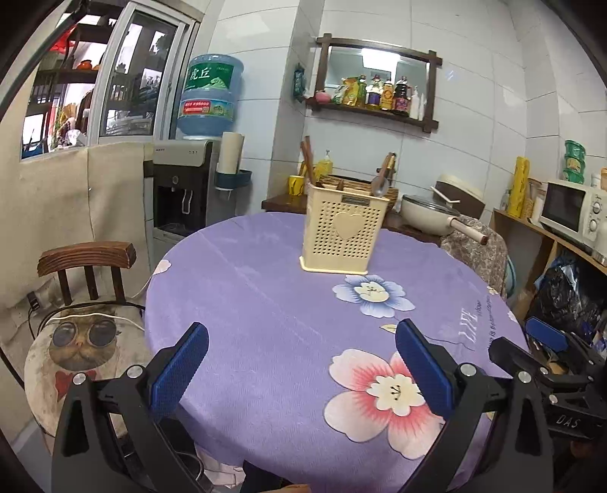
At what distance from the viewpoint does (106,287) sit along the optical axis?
730mm

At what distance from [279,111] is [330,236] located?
0.81 m

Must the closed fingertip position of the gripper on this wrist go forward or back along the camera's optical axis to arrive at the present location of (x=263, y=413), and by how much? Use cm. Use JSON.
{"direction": "forward", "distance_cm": 3.6}

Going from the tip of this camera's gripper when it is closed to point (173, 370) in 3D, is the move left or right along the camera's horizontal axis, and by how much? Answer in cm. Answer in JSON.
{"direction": "left", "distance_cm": 4.9}

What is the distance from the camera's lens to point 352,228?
1.322 ft

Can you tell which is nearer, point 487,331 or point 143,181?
point 487,331

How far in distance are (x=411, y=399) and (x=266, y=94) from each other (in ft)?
3.80

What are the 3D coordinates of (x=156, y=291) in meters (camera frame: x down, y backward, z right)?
(0.053, -0.293, -0.217)

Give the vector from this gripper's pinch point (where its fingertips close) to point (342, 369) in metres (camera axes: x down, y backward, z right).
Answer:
(0.088, -0.097, 0.043)

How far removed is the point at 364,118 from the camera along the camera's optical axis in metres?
1.15

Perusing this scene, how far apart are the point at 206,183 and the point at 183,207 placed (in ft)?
0.54

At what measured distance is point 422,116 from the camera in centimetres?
99.7

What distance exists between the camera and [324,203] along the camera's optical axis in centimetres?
37.8

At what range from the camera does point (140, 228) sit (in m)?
0.88

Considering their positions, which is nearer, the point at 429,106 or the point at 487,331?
the point at 487,331

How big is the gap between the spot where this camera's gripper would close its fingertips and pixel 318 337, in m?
0.16

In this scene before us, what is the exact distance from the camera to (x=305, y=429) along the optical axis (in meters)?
0.16

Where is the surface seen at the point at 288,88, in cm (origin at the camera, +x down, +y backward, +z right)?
(-80.1, -91.0, -6.7)

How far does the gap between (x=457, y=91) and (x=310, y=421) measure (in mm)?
1640

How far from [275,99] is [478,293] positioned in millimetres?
1060

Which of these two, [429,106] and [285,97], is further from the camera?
[429,106]

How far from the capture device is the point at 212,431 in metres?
0.14

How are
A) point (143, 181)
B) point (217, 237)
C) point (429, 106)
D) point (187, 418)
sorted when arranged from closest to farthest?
point (187, 418) < point (217, 237) < point (143, 181) < point (429, 106)

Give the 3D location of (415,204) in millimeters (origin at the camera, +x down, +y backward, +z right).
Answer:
(-208, -850, 459)

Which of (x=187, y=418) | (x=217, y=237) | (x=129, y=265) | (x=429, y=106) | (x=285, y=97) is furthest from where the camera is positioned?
(x=429, y=106)

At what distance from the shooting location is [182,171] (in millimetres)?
804

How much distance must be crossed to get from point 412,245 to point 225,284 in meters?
0.55
